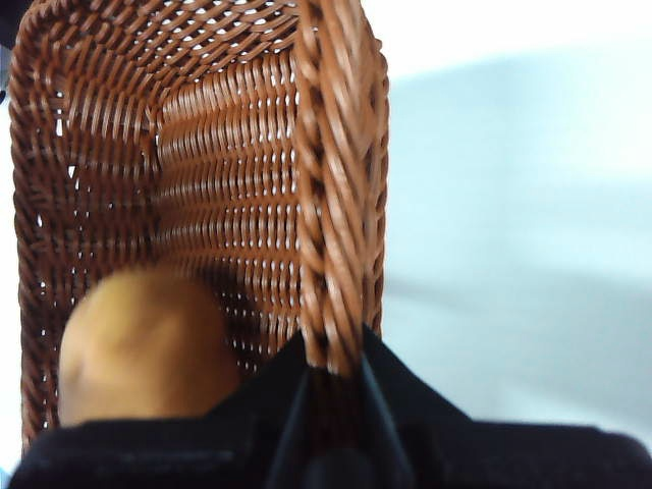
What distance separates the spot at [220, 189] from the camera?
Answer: The camera is separated from the spot at [220, 189] by 21.9 cm.
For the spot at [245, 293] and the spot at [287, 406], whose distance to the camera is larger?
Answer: Looking at the spot at [245, 293] and the spot at [287, 406], the one further back is the spot at [245, 293].
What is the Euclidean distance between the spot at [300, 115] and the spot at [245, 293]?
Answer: Going straight from the spot at [300, 115] to the spot at [245, 293] covers 11.9 cm.
